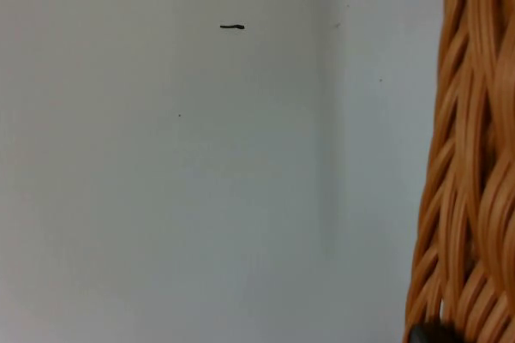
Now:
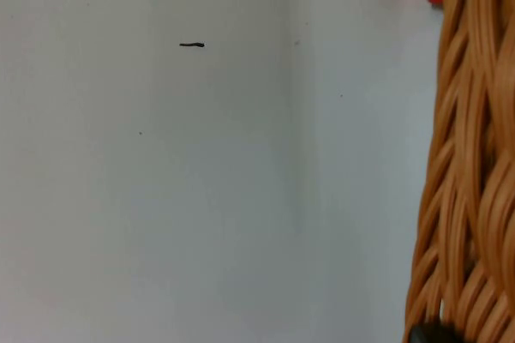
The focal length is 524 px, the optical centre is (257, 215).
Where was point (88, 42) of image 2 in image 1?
[129, 22]
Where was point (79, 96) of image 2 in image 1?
[118, 76]
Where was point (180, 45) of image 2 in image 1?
[220, 26]
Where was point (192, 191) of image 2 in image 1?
[226, 175]
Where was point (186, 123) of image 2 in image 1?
[223, 106]
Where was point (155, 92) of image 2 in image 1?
[193, 74]
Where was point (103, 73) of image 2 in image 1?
[143, 54]
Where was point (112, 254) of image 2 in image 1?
[147, 235]
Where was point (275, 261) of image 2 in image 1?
[306, 248]
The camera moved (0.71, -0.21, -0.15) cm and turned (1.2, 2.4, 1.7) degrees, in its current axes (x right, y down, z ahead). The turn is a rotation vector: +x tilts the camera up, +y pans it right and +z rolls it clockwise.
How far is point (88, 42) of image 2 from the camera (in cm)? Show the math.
In image 1: (129, 22)
Lens distortion: small
Corrected for the turn = (129, 22) rotated by (-1.2, -2.4, -1.7) degrees = (101, 36)
Parallax in x = 101 − 88 = 13 px
Pixels from centre = 101 − 257 = -156 px
Depth = (focal length × move right − pixels from centre × move ahead) ÷ parallax = (524 × 0.71 − (-156) × (-0.15)) ÷ 13 = (372.04 − 23.4) ÷ 13 = 348.64 ÷ 13 = 26.8 cm
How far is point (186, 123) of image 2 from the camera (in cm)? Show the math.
In image 1: (223, 106)
Lens distortion: small
Corrected for the turn = (223, 106) rotated by (-1.2, -2.4, -1.7) degrees = (198, 118)
Parallax in x = 198 − 186 = 12 px
Pixels from centre = 198 − 257 = -59 px
Depth = (focal length × move right − pixels from centre × move ahead) ÷ parallax = (524 × 0.71 − (-59) × (-0.15)) ÷ 12 = (372.04 − 8.85) ÷ 12 = 363.19 ÷ 12 = 30.3 cm
